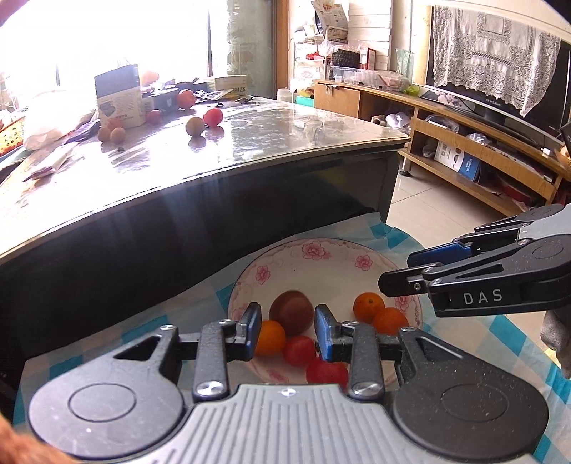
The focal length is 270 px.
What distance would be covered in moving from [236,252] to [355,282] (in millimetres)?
132

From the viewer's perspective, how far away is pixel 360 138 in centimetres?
27.1

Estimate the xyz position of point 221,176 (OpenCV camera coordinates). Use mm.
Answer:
(-51, -55, 198)

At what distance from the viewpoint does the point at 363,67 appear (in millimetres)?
1413

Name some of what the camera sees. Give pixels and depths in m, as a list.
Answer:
- orange (269, 337): 0.204 m
- red tomato (299, 351): 0.206 m
- dark brown fruit (291, 311): 0.221 m

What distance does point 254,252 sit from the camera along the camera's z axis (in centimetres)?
28.8

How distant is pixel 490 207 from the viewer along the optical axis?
0.996m

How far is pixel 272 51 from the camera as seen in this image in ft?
7.331

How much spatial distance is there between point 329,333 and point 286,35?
2809 millimetres

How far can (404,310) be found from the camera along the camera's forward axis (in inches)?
9.40

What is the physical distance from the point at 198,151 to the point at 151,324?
17.9 cm

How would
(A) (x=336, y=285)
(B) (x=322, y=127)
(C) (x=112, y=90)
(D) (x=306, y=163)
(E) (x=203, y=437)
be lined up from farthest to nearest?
1. (C) (x=112, y=90)
2. (B) (x=322, y=127)
3. (A) (x=336, y=285)
4. (D) (x=306, y=163)
5. (E) (x=203, y=437)

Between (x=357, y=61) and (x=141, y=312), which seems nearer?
(x=141, y=312)

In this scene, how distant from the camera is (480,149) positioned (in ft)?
2.574

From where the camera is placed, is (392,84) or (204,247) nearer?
(204,247)

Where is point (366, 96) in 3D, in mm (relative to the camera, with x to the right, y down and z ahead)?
(455, -867, 1297)

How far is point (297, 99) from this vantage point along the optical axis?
1981mm

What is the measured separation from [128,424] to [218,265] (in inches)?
9.28
